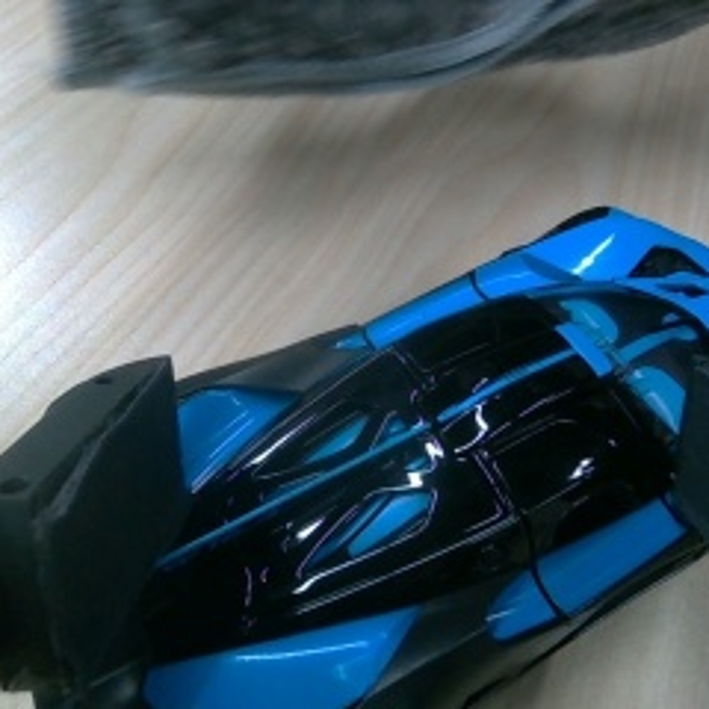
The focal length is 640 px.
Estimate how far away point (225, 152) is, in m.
0.191
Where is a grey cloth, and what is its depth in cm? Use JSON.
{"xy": [412, 57], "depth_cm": 14.1}
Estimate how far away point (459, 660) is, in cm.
8.9
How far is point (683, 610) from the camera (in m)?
0.114
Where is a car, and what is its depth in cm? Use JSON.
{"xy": [429, 456], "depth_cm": 9.8}
